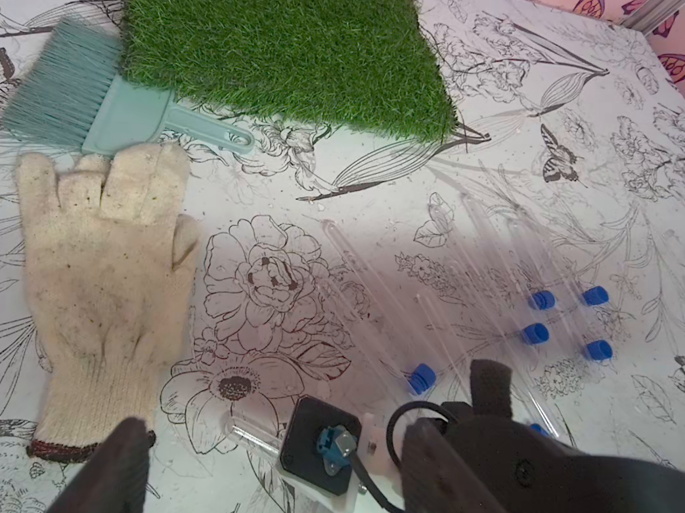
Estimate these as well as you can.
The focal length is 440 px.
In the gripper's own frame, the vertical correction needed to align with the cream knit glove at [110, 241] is 8.1 centimeters down.
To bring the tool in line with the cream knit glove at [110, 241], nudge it left.
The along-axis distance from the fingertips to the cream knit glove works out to 20.3 centimeters.
